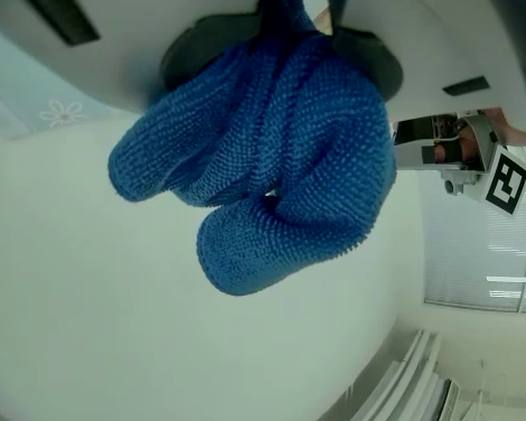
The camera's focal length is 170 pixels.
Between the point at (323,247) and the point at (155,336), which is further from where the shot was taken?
the point at (155,336)

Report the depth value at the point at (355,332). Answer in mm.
around 887 millimetres

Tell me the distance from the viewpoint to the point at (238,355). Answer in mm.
around 502 millimetres

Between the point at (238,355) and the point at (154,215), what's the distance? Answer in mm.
around 569 millimetres

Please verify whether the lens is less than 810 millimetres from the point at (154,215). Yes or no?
yes

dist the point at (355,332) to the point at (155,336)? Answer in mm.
around 1182 millimetres

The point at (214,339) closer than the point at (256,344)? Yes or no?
yes

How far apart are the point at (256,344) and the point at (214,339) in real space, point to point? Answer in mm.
around 182 millimetres

